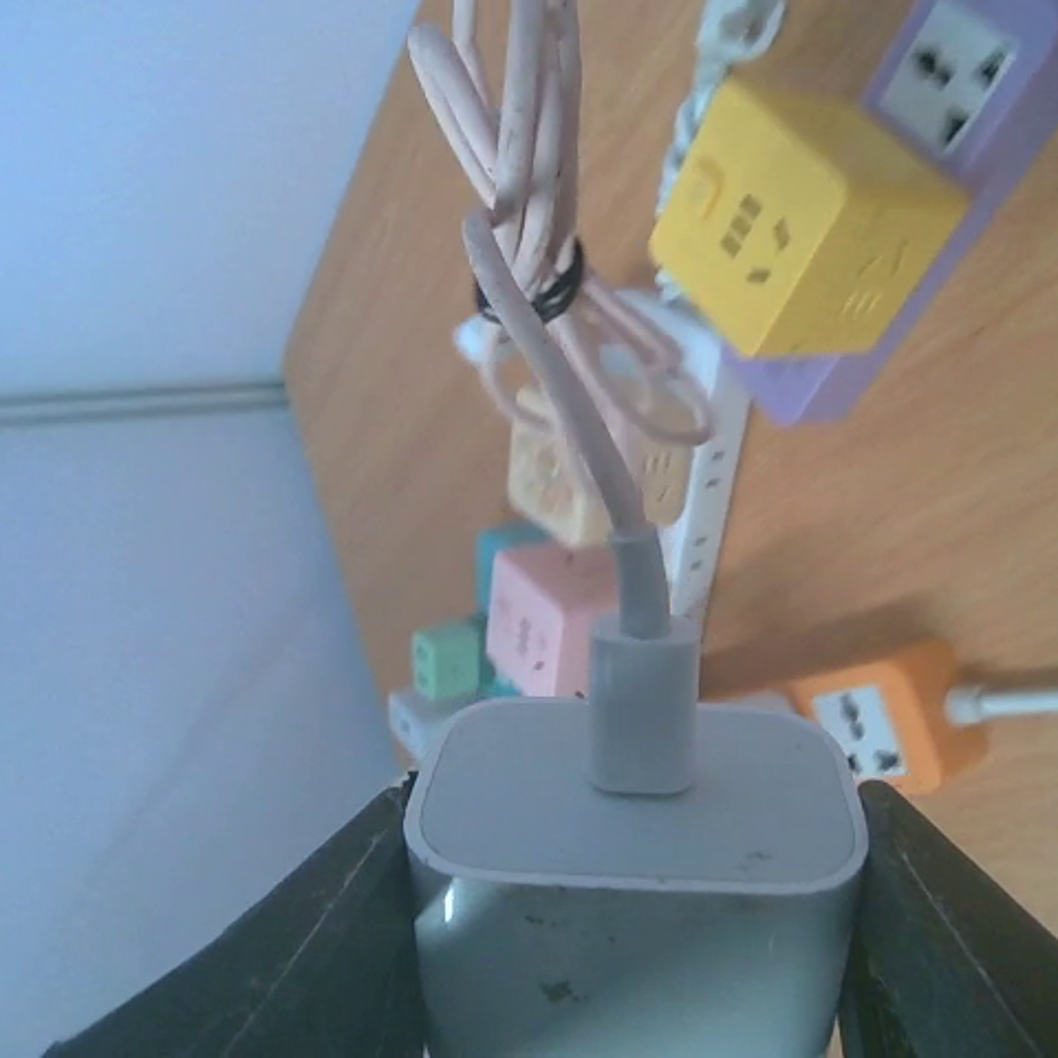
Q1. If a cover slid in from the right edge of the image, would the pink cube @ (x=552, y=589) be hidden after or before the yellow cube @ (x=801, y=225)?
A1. After

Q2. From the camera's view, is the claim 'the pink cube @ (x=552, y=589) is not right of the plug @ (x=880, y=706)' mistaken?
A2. No

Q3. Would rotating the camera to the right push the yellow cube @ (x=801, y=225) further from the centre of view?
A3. No

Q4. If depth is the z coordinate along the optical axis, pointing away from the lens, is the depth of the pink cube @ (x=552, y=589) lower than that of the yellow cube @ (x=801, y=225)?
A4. No

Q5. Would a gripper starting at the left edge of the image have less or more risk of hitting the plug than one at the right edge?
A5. Less

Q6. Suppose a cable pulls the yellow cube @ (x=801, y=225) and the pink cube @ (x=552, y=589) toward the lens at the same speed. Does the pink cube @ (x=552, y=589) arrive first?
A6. No

